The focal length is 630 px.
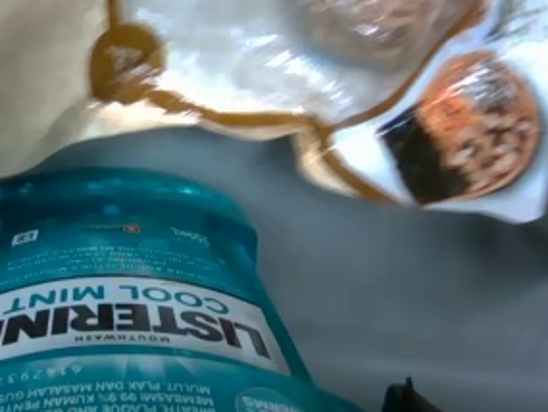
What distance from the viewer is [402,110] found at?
169 mm

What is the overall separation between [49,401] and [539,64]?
14.9cm

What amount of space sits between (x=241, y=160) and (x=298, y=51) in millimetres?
43

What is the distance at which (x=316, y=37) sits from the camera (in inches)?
6.14

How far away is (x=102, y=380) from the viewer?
3.18 inches

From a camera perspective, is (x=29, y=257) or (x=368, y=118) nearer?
(x=29, y=257)

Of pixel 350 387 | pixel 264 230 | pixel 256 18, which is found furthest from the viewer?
pixel 350 387

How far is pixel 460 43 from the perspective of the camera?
0.166 meters

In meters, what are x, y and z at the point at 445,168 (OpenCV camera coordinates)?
(0.042, -0.009, 0.169)

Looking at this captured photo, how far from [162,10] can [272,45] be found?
0.093ft

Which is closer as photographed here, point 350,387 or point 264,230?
point 264,230

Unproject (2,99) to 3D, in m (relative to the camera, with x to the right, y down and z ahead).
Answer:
(-0.063, -0.025, 0.136)

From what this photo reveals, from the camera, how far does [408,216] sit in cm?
21.1

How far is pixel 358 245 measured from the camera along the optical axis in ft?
0.689

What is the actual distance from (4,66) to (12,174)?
0.028 m

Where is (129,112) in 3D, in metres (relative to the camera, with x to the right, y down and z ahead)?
(-0.037, -0.024, 0.159)

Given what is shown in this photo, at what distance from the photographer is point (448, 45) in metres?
0.164

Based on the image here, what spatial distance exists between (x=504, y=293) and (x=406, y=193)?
0.082 meters

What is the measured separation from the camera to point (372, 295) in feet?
0.715

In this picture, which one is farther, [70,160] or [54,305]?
[70,160]

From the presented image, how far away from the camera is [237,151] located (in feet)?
0.618

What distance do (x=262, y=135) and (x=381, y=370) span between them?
103 mm

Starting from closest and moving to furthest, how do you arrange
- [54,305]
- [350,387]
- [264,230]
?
1. [54,305]
2. [264,230]
3. [350,387]
